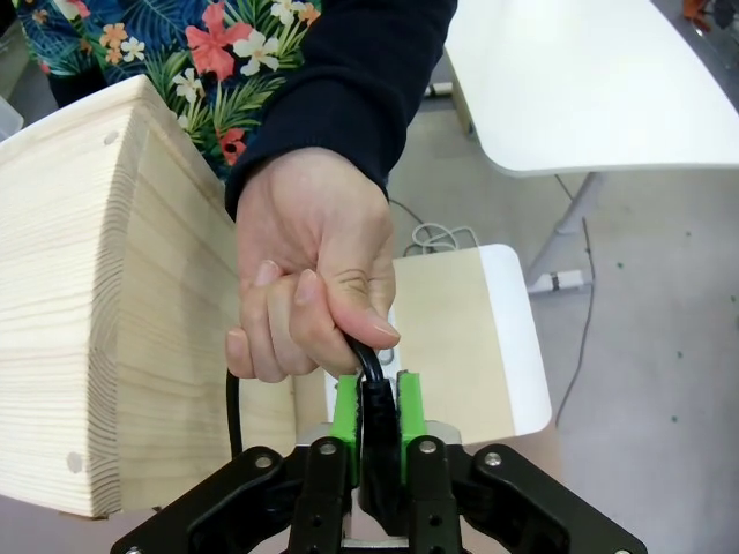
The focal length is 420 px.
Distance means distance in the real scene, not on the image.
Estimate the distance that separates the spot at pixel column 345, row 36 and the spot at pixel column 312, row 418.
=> about 33.5 centimeters
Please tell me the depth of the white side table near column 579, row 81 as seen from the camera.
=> about 59.2 centimeters
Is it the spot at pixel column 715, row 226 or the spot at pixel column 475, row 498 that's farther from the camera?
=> the spot at pixel column 715, row 226
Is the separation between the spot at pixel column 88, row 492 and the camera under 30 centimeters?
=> yes
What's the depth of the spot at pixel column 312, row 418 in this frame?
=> about 39.0 centimeters
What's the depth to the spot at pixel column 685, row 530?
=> about 100.3 centimeters
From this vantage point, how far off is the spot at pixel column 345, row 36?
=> about 26.0 centimeters
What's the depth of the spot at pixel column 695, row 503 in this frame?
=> about 103.0 centimeters
